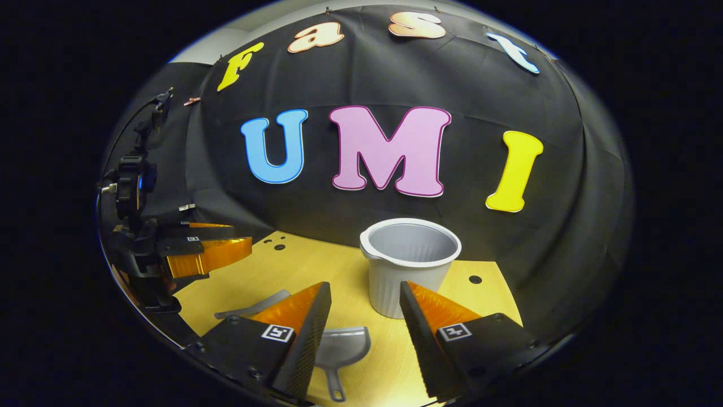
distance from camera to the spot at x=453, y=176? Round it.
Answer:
47cm
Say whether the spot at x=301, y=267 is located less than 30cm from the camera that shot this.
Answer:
No
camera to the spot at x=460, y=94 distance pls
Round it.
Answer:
36cm
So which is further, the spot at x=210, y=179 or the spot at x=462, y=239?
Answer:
The spot at x=210, y=179
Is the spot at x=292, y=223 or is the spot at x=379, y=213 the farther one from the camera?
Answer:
The spot at x=292, y=223
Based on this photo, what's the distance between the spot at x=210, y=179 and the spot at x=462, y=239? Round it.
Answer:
118cm
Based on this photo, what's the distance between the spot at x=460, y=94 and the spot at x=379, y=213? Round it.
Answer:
51cm
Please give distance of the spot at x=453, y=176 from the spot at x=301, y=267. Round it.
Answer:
59cm
